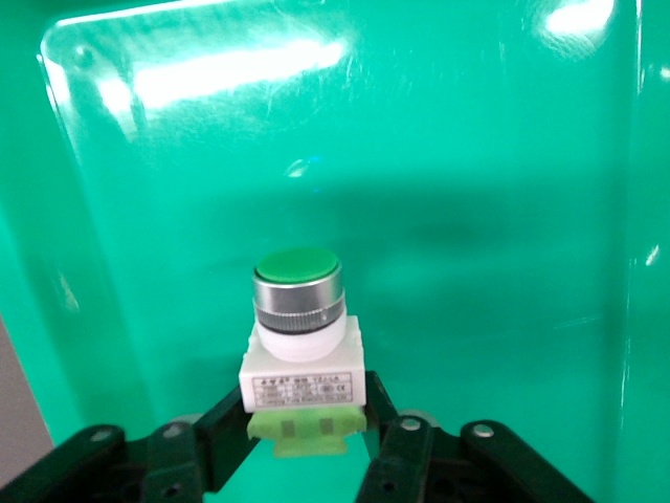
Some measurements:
- Let me know whether the green cap at (297, 265) is farther from the camera than 60mm. Return a boolean.
- True
- what's the real distance the green cap at (297, 265) to point (400, 417)
- About 53mm apart.
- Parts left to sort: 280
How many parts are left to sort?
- 280 parts
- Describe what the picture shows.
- A black gripper holds a push button with a green top, a silver ring and a white body over a shiny green plastic bin.
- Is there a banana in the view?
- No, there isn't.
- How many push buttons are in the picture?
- There is one push button.
